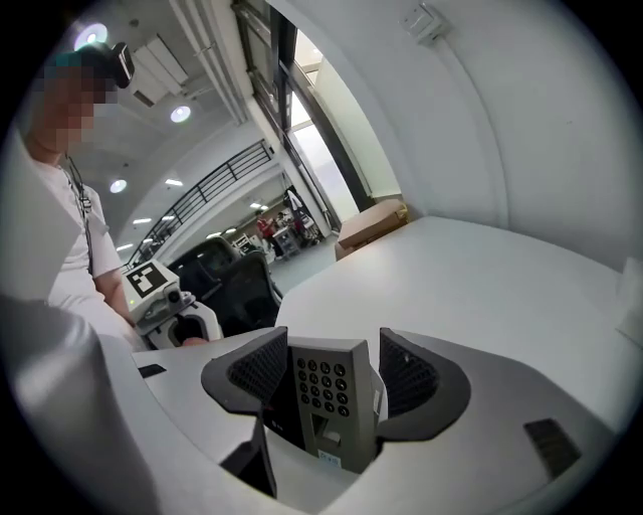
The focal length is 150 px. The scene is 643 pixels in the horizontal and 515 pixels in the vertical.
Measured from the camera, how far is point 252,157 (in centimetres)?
415.7

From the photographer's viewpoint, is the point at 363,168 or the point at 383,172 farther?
the point at 363,168

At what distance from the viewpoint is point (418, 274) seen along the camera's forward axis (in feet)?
0.987

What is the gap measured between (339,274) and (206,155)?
19.151 feet

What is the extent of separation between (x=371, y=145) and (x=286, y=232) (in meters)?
3.362

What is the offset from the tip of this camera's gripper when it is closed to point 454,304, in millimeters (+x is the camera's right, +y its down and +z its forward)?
(216, 27, 89)

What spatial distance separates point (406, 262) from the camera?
1.174ft

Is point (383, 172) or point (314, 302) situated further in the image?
point (383, 172)

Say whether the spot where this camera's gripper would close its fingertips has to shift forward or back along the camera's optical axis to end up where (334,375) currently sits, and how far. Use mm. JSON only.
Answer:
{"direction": "back", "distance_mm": 28}

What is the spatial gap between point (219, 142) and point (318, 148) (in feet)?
12.092

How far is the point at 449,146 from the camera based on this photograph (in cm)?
27.8

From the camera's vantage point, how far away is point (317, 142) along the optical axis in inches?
106.47

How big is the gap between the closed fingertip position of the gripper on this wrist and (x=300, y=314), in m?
0.314

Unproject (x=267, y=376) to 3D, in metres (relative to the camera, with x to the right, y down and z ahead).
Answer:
(-0.032, 0.068, 0.068)

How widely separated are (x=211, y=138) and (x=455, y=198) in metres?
6.214

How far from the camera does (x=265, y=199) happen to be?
4.606 m

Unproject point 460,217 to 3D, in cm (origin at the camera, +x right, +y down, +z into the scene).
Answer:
(41.6, -11.3, 36.9)

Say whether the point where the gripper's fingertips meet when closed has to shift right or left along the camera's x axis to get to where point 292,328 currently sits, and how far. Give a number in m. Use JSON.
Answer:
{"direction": "left", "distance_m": 0.074}

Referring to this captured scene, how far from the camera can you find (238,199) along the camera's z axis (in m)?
4.388

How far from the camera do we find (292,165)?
3696 mm

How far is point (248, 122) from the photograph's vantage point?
385.3 cm

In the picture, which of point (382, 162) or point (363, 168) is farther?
point (363, 168)

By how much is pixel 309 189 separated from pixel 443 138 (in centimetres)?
392.8

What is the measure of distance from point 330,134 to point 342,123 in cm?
17.9

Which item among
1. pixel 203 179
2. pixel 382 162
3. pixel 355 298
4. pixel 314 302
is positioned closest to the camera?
pixel 355 298

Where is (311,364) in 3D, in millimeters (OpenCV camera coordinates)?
(-9, 71, 85)

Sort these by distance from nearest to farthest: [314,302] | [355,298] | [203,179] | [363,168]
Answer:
[355,298] → [314,302] → [363,168] → [203,179]
